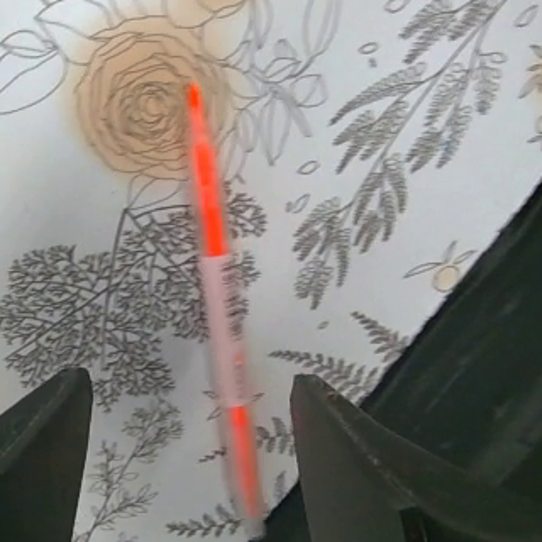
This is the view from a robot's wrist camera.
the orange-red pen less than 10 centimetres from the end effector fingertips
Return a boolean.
true
